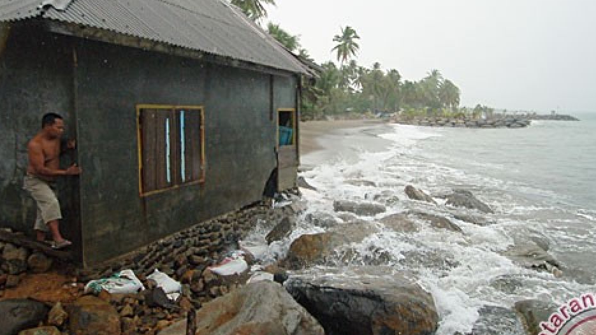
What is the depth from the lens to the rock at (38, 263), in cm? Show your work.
Edges: (26, 262), (53, 262)
Physical span across the view ≈ 34.7 cm
Span in the image = 53 − 26 = 27 px
Focal length ≈ 410 px
Depth = focal length × physical span / span in the image = 410 × 34.7 / 27 = 526.9 cm
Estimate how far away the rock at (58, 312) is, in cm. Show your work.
Edges: (57, 302), (57, 326)
Physical span across the view ≈ 27.9 cm
Span in the image = 326 − 302 = 24 px
Depth = focal length × physical span / span in the image = 410 × 27.9 / 24 = 476.6 cm
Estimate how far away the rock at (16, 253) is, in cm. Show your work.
Edges: (2, 250), (27, 258)
Physical span across the view ≈ 34.2 cm
Span in the image = √((27 − 2)² + (258 − 250)²) = 26 px
Depth = focal length × physical span / span in the image = 410 × 34.2 / 26 = 539.3 cm
